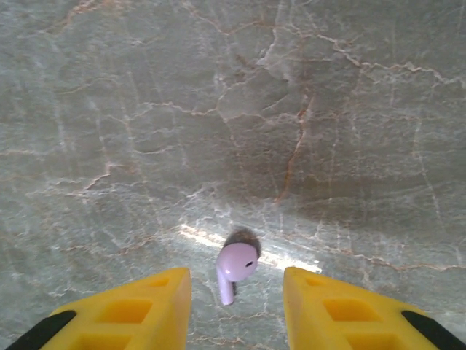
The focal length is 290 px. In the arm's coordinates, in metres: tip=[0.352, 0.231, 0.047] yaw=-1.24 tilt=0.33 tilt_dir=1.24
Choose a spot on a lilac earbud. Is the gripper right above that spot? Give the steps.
Lilac earbud: at (237, 260)
Going straight down, the gripper lands at: (253, 242)
Error right in the picture ≈ -0.006 m
Error up in the picture ≈ -0.005 m
Picture right, in the arm's axes = (cos(yaw), sin(yaw)) = (cos(-1.24), sin(-1.24)) = (0.325, -0.946)
Picture up, in the arm's axes = (-sin(yaw), cos(yaw)) = (0.946, 0.325)
Move = error right × picture right + error up × picture up = -0.006 × (0.325, -0.946) + (-0.005) × (0.946, 0.325) = (-0.007, 0.004) m
Target = tip + move = (0.352, 0.231) + (-0.007, 0.004) = (0.345, 0.235) m
Length of the move = √((-0.007)² + 0.004²) = 0.008 m
Lined up (within 0.02 m)? 0.008 < 0.02, so yes
